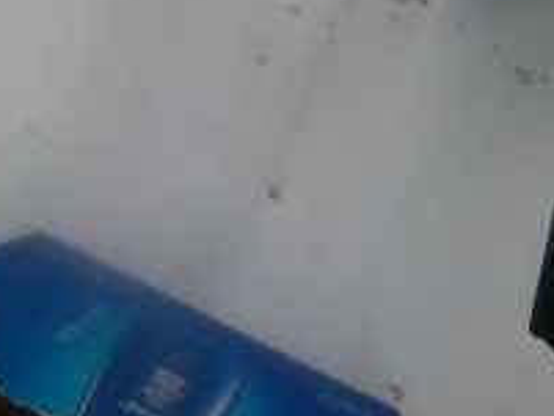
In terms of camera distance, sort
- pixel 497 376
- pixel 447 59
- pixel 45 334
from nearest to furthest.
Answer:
pixel 45 334
pixel 447 59
pixel 497 376

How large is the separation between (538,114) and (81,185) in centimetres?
25.8

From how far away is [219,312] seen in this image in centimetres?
36.0

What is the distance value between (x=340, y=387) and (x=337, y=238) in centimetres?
8.6

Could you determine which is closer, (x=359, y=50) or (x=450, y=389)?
(x=359, y=50)

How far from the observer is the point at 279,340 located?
0.36 m

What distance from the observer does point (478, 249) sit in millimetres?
343

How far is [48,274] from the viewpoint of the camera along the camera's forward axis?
31.5 cm

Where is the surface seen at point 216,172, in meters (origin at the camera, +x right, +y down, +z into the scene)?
(-0.036, -0.021, 0.348)

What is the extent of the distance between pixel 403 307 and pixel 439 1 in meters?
0.17

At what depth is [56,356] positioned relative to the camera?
0.799 feet

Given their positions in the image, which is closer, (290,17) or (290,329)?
(290,17)

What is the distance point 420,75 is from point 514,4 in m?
0.06

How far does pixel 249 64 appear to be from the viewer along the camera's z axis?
337mm

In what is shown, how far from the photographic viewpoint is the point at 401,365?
14.01 inches

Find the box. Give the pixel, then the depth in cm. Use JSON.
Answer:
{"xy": [191, 406], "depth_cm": 25.6}

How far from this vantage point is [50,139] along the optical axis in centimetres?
35.3

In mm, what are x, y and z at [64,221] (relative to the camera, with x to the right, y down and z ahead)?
(-133, 9, 360)
